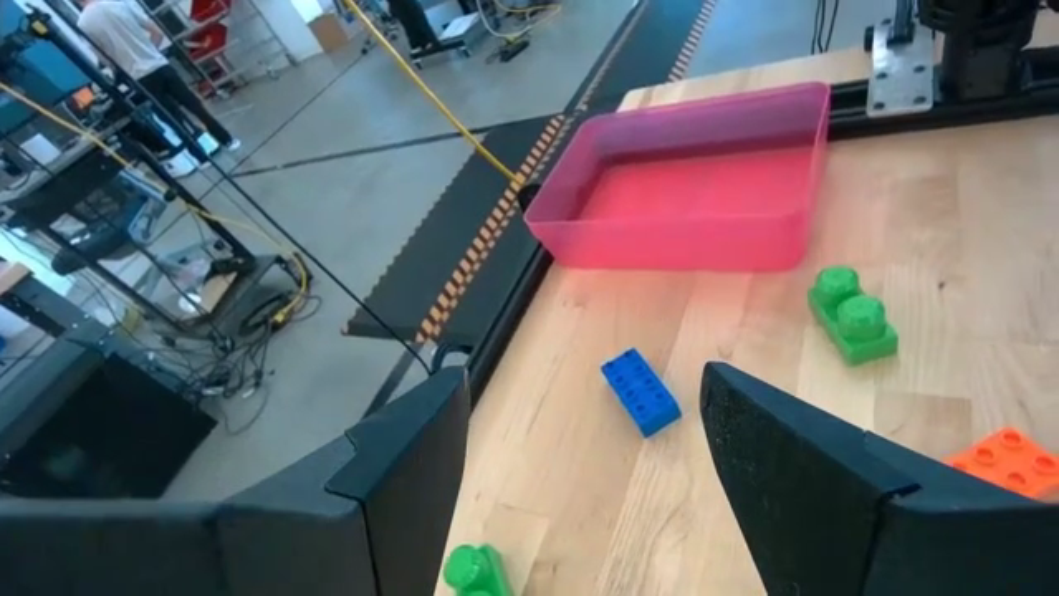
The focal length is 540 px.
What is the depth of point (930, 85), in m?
0.477
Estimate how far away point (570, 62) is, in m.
3.219
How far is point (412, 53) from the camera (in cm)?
460.6
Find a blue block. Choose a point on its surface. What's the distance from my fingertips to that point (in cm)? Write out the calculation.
Where the fingertips would meet: at (583, 397), depth ≈ 11.0 cm
Blue block: at (639, 394), depth ≈ 39.0 cm
Forward = object depth - fingertip depth = 39.0 - 11.0 = 28.0 cm
Right of the fingertips ≈ 6.7 cm
Down from the fingertips ≈ 4.7 cm
Straight-line distance = sqrt(forward^2 + right^2 + down^2) = sqrt(28.0^2 + 6.7^2 + 4.7^2) = 29.2 cm
